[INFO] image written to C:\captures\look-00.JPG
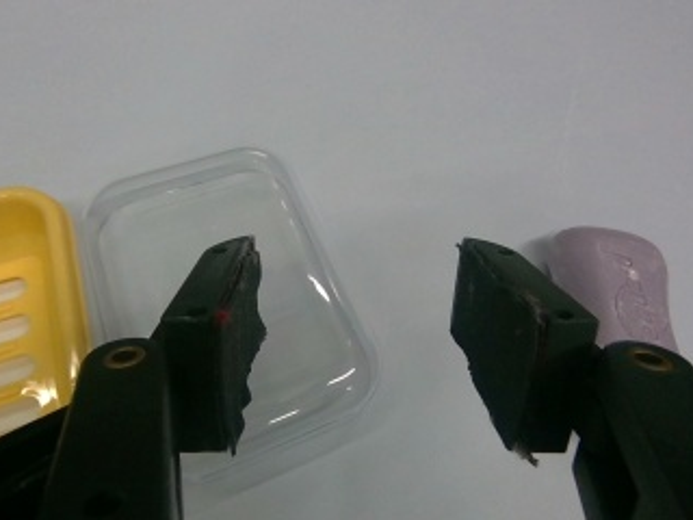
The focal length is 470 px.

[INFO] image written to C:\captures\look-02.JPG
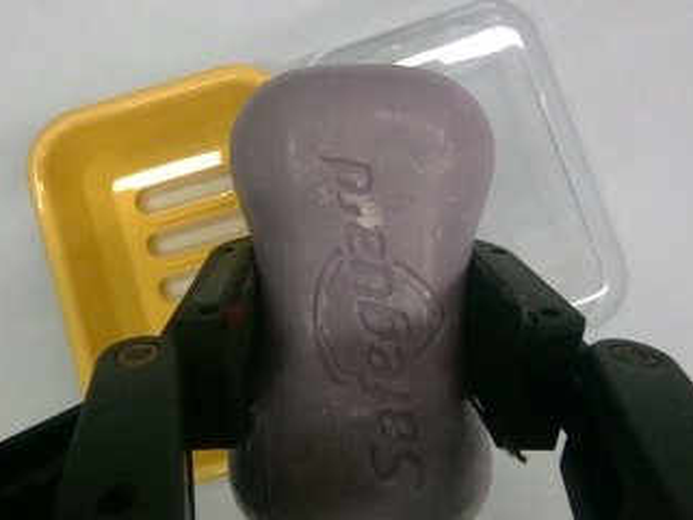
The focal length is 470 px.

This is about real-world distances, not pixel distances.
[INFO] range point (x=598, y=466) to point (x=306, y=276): 5 centimeters
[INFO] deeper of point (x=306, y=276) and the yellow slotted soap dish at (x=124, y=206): the yellow slotted soap dish at (x=124, y=206)
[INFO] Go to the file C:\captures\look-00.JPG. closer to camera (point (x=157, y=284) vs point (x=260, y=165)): point (x=157, y=284)
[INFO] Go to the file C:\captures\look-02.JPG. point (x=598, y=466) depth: 7 centimeters
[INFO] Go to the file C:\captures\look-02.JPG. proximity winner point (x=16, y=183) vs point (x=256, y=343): point (x=256, y=343)
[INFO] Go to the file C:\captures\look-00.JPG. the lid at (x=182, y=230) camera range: 21 centimeters
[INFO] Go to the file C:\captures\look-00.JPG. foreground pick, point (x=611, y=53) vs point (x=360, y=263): point (x=360, y=263)
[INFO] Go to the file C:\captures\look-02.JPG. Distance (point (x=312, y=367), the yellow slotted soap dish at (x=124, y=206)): 13 centimeters
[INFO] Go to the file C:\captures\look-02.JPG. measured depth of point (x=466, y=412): 8 centimeters
